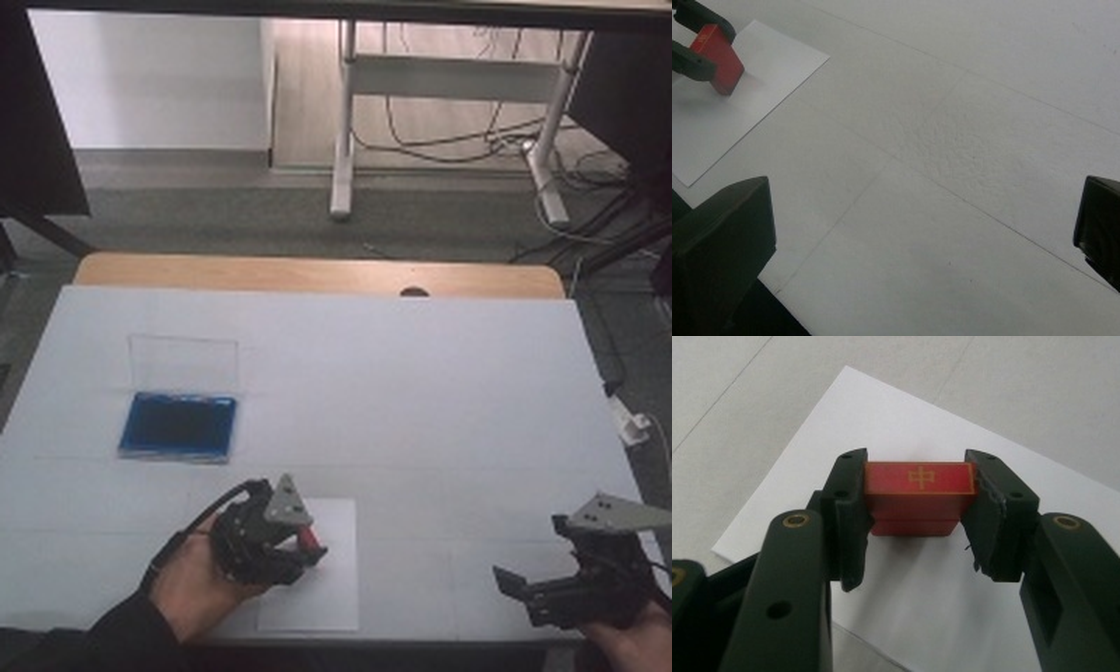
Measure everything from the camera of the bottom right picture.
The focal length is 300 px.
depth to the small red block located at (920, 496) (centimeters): 9
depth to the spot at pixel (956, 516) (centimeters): 10
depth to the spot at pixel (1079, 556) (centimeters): 6
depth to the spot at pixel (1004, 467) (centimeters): 10
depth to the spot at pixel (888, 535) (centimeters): 13
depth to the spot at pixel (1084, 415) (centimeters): 14
